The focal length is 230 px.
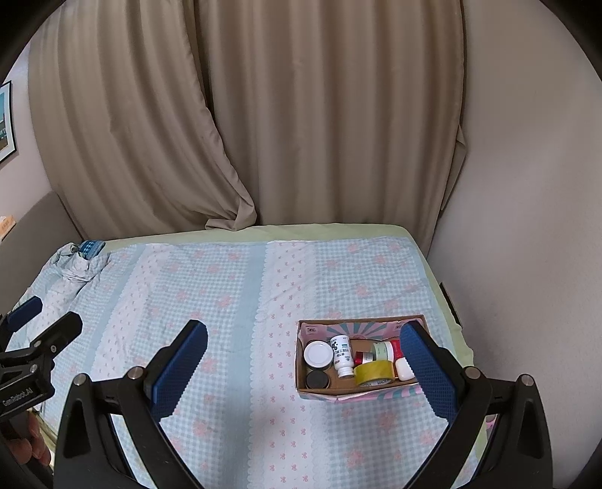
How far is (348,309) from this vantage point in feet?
2.048

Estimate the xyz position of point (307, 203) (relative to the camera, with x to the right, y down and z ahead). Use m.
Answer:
(0.027, -0.214, 0.936)

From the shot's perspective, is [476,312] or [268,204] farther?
[268,204]

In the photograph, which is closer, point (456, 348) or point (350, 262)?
point (456, 348)

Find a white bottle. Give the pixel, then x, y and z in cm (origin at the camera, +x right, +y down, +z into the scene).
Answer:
[342,356], at (9.6, 23.0, 48.4)

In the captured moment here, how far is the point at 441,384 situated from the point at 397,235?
33.62 inches

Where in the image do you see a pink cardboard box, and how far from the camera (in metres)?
(358, 396), 0.391 metres

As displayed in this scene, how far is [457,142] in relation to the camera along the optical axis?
23.79 inches

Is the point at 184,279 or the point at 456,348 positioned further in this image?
the point at 184,279

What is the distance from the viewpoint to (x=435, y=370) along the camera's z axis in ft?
0.233

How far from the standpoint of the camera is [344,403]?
1.443 ft

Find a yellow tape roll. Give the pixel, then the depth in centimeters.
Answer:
(374,372), 41.1 centimeters

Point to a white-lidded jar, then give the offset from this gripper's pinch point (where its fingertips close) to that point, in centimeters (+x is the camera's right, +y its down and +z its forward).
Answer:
(318, 354), offset (3.8, 18.5, 35.3)

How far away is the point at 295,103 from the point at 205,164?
0.399 metres

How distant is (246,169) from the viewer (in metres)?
0.830

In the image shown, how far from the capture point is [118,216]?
36.63 inches

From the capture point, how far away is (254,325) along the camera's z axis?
1.990 feet

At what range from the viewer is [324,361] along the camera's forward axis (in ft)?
1.538

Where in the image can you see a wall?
(527,263)

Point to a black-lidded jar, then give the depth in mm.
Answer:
[317, 380], 446 mm

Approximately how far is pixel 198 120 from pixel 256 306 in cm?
65.9

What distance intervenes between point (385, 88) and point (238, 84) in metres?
0.515

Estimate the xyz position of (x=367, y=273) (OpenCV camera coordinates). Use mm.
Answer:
(209, 58, 707)
